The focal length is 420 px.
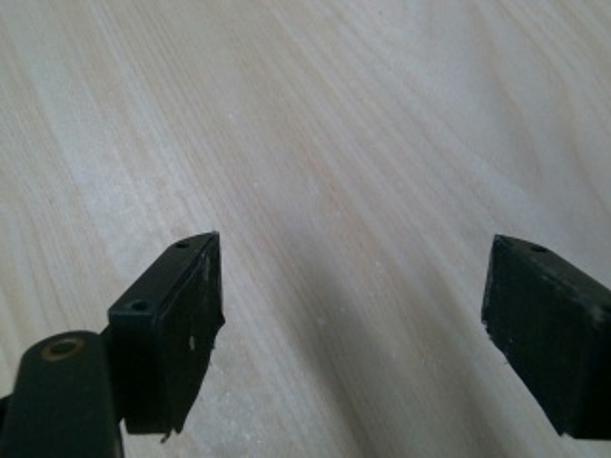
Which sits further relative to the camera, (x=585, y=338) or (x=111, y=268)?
(x=111, y=268)

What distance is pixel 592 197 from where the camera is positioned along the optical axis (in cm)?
12.3

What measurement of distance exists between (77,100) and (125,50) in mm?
26

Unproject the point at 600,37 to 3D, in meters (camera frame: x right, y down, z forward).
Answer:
(0.095, -0.062, 0.130)

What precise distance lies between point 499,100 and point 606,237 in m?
0.053

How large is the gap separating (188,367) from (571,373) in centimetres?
6.7

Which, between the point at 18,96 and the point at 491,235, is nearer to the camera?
the point at 491,235

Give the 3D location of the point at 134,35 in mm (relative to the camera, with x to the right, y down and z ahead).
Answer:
(-65, -73, 157)

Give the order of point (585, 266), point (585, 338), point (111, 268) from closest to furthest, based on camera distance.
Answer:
point (585, 338)
point (585, 266)
point (111, 268)

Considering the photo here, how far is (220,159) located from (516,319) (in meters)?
0.103

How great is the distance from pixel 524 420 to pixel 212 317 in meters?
0.093

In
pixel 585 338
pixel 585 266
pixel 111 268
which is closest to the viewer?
pixel 585 338

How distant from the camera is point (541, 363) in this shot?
2.96 inches

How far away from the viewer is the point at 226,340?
0.133 metres

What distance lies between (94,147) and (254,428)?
0.368 feet

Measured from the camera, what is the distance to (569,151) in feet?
0.414

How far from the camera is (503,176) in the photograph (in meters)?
0.128

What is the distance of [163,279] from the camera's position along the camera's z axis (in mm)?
74

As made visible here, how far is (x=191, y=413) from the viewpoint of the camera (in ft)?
0.430

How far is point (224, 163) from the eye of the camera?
0.143 metres

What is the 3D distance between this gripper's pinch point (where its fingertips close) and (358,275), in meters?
0.020

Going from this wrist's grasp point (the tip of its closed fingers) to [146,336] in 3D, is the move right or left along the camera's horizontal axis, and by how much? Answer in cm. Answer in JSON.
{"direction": "left", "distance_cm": 3.6}

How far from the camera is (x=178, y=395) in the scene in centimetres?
7.3

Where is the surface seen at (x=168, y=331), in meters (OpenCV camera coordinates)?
(-0.022, 0.017, 0.068)

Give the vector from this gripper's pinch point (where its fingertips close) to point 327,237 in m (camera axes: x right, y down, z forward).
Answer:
(-0.004, -0.004, 0.021)

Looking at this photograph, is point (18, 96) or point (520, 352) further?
point (18, 96)

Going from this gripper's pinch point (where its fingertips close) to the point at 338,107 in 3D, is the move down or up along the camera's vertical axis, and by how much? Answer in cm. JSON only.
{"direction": "up", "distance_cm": 4.7}
